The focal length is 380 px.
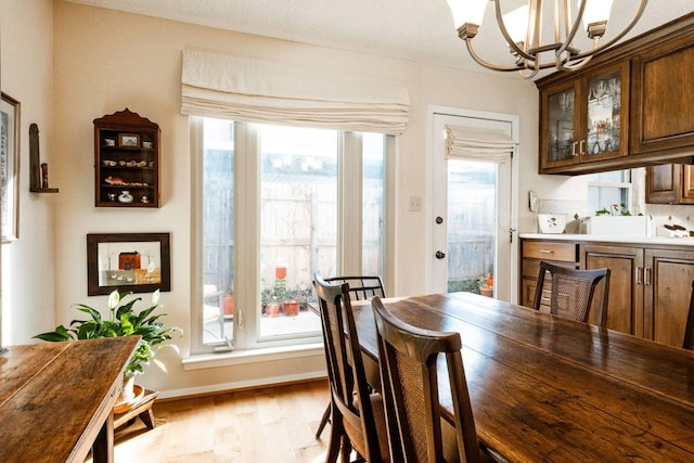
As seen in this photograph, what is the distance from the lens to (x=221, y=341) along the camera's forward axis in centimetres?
259

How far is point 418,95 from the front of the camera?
2.99 m

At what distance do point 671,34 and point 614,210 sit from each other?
159cm

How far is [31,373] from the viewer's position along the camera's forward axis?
1001mm

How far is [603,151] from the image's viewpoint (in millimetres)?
2867

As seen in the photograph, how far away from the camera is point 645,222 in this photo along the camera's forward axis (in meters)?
2.89

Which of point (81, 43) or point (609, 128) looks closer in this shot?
point (81, 43)

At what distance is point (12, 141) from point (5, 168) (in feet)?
0.48

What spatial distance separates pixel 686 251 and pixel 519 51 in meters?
1.75

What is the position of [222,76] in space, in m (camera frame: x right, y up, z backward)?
(-0.79, 0.98, -2.43)

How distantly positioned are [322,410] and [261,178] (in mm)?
1552

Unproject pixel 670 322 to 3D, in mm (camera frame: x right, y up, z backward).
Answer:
(1964, -553, -2328)

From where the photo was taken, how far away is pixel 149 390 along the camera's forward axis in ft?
7.24

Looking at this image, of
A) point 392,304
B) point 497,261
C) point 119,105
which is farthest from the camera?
point 497,261

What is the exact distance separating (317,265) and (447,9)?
72.6 inches

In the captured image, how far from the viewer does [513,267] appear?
334 centimetres

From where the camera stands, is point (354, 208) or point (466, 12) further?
point (354, 208)

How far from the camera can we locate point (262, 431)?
6.79ft

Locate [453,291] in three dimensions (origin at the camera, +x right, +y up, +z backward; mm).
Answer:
(883, -493, -3170)

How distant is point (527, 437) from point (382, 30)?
2.48 meters

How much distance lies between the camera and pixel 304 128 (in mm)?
2693

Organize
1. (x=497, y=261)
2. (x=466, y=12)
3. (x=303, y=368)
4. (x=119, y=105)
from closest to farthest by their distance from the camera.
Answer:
(x=466, y=12), (x=119, y=105), (x=303, y=368), (x=497, y=261)

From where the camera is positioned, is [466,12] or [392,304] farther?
[392,304]
